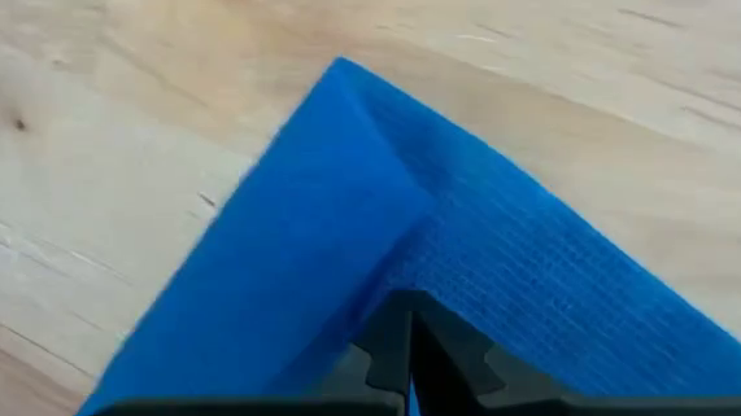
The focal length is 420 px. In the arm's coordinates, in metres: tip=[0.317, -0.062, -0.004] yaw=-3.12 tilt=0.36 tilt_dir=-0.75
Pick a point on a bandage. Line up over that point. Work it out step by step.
Bandage: at (493, 233)
Where the gripper would land: (415, 299)
Gap right in the picture ≈ 0.020 m
Gap up in the picture ≈ 0.020 m
Picture right, in the arm's axes = (cos(yaw), sin(yaw)) = (cos(-3.12), sin(-3.12)) = (-1.000, -0.022)
Picture up, in the arm's axes = (-sin(yaw), cos(yaw)) = (0.022, -1.000)
Move = gap right × picture right + gap up × picture up = 0.020 × (-1.000, -0.022) + 0.020 × (0.022, -1.000) = (-0.020, -0.020) m
Goal = tip + move = (0.317, -0.062) + (-0.020, -0.020) = (0.297, -0.082) m
Distance to move = √((-0.020)² + (-0.020)²) = 0.028 m
Lined up already (within 0.02 m)? 0.028 ≥ 0.02, so no
